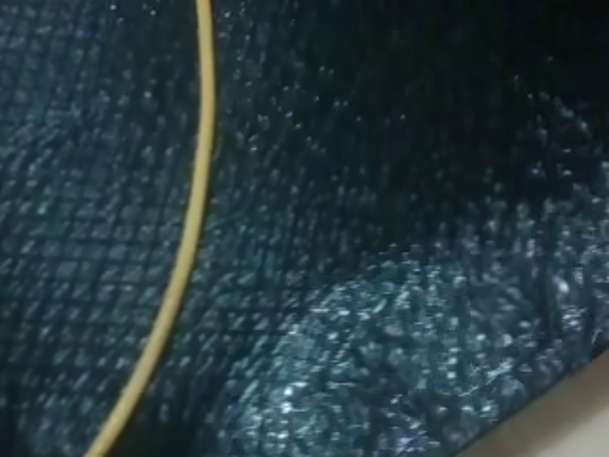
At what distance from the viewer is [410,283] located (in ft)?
1.26

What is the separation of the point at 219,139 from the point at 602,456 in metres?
0.17

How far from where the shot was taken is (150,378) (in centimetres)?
37.7

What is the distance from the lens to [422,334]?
37.5 cm

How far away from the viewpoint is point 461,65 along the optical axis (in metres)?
0.42

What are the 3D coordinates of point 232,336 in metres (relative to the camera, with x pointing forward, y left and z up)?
(0.381, 0.024, -0.036)

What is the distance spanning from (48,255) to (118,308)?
0.110 feet

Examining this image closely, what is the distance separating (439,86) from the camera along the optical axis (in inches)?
16.34

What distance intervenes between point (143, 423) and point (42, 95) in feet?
0.44

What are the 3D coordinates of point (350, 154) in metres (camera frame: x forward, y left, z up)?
(0.406, -0.016, 0.026)

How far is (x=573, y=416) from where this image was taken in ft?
1.27

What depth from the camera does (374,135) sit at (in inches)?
16.10

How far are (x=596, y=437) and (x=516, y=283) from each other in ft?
0.19

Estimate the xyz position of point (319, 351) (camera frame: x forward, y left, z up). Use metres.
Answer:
(0.376, -0.005, -0.040)

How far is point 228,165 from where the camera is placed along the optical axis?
0.41 meters

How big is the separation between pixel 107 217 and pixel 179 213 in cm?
2.6

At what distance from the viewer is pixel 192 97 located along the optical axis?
42.1 cm

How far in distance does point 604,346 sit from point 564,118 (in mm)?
83
